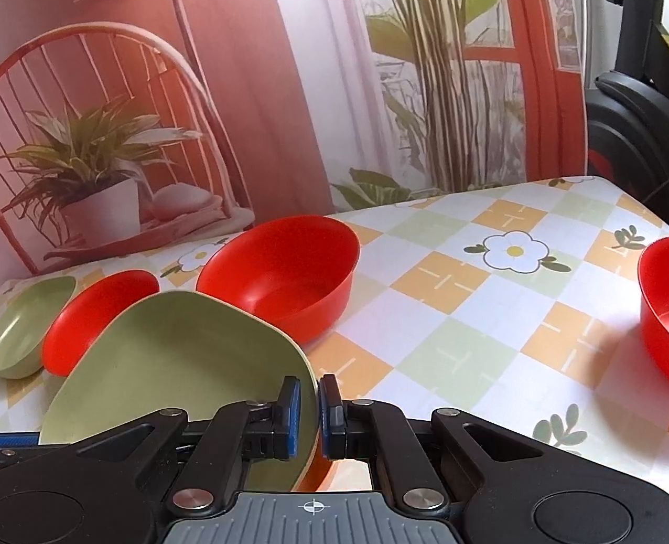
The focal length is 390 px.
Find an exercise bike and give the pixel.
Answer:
(652, 124)

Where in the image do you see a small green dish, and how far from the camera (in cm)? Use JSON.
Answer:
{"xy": [23, 330], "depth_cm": 37.1}

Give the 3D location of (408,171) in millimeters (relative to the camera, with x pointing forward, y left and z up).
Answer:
(532, -104, 140)

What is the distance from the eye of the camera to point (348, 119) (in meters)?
0.486

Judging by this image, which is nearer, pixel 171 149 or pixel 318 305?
pixel 318 305

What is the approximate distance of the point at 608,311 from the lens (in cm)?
23.1

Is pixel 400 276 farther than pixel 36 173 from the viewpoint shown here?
No

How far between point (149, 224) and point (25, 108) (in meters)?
0.269

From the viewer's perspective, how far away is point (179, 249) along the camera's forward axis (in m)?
0.447

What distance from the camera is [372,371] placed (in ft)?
0.806

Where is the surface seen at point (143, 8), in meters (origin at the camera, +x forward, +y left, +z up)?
(0.349, 0.219, 0.321)

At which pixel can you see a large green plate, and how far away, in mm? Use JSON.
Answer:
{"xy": [180, 365], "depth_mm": 189}

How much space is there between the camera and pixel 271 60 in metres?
0.428

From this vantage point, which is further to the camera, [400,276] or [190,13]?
[190,13]

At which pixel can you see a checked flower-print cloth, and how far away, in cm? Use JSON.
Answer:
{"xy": [458, 303], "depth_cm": 27.5}

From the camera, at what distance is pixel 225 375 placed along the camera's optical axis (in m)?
0.181

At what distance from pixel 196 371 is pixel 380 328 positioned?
0.445ft

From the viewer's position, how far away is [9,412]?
0.272 m

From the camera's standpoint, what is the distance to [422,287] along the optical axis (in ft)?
0.973

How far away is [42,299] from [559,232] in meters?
0.581

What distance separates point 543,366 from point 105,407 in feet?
0.837
